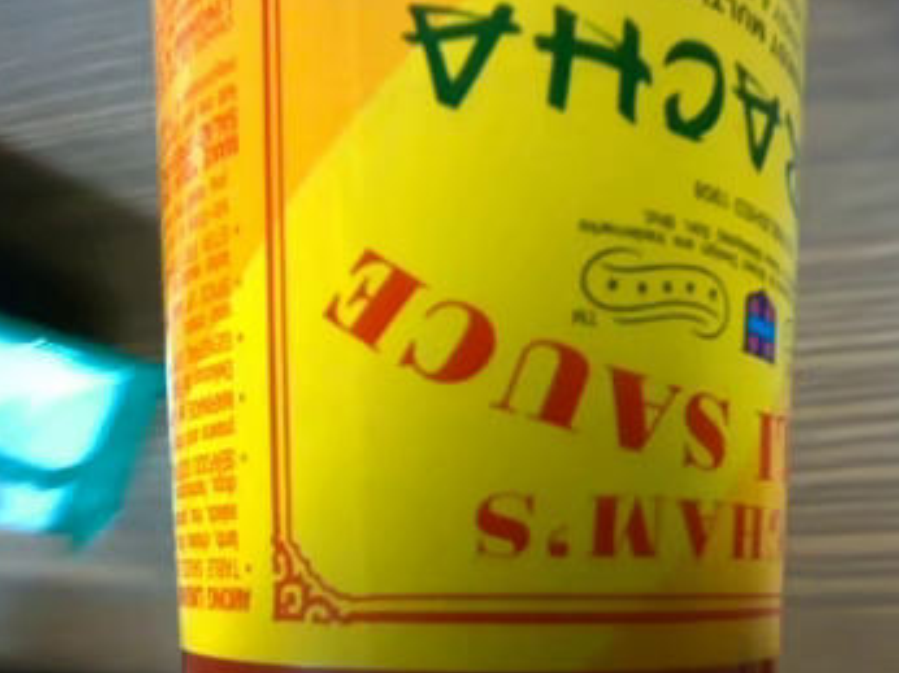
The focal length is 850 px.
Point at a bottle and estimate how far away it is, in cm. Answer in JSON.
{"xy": [479, 149], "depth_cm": 6.0}
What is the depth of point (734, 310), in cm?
6.8
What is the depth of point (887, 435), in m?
0.223
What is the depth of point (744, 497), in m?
0.070
